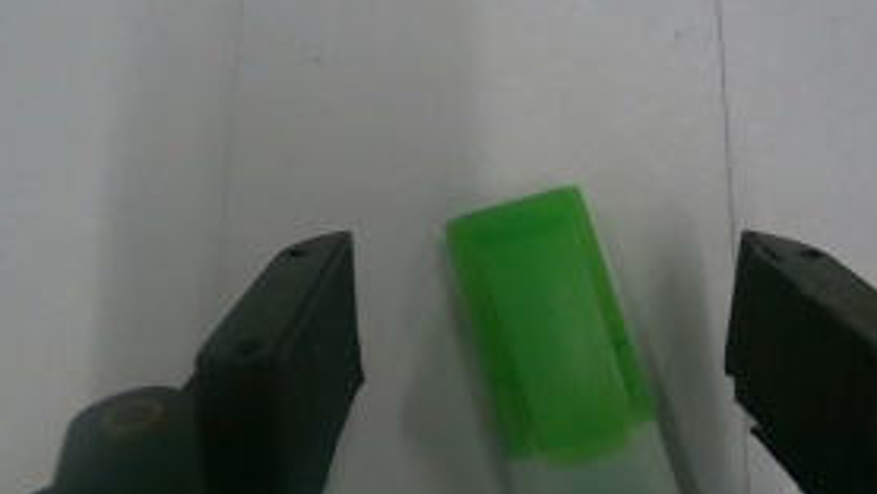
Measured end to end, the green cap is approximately 4 centimeters.
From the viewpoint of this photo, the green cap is 10 centimeters away.
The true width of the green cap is 2 centimeters.
